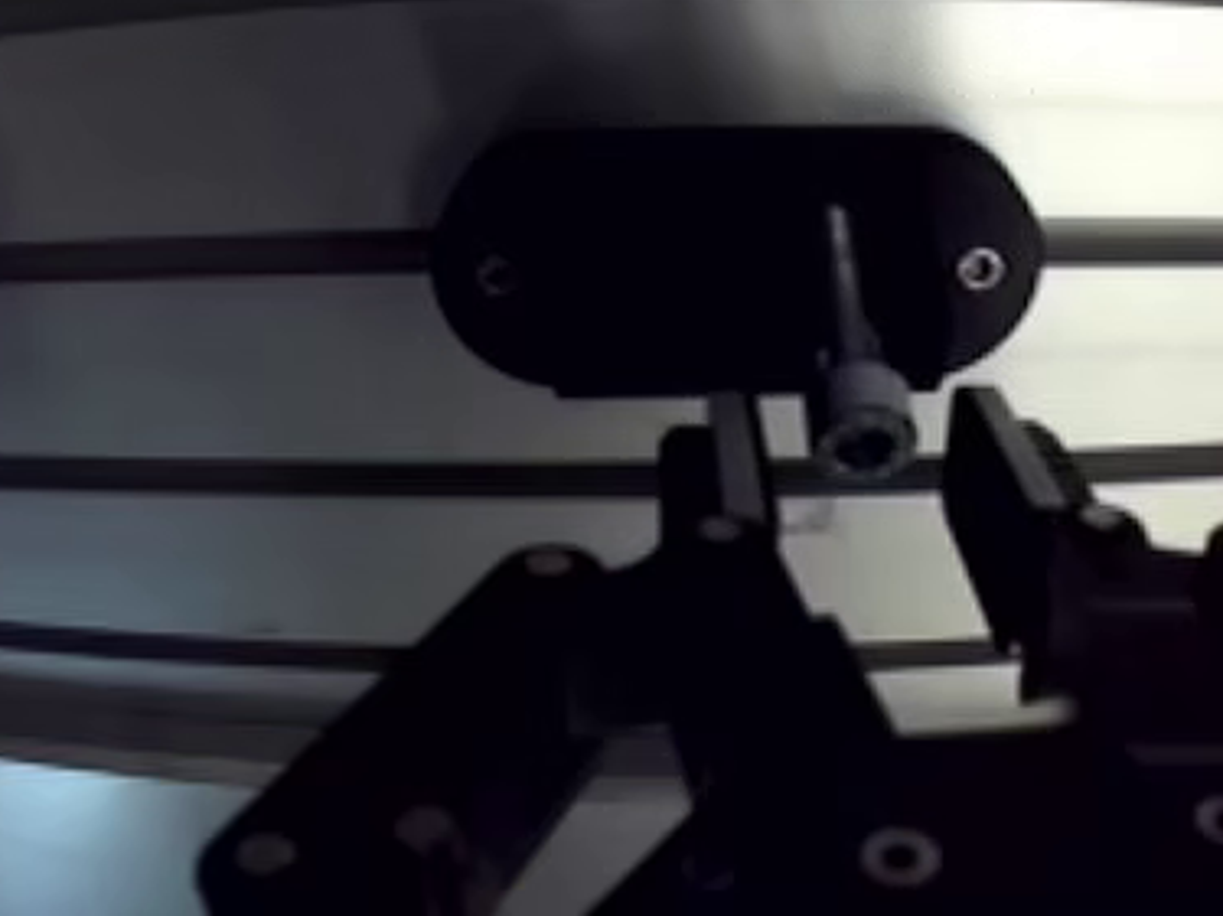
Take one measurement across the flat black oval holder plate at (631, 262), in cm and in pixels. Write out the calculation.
Physical size ≈ 10.4 cm
Edges: (428, 262), (1041, 262)
Size in pixels = 1041 − 428 = 613 px
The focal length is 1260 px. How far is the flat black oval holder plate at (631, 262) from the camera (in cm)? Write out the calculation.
Depth = focal length × physical size ÷ size in pixels = 1260 × 10.4 ÷ 613 = 21.4 cm
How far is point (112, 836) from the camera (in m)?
0.291
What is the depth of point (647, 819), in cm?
27.4
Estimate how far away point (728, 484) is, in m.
0.150
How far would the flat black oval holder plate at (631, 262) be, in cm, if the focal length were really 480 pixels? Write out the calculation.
Depth = focal length × physical size ÷ size in pixels = 480 × 10.4 ÷ 613 = 8.1 cm
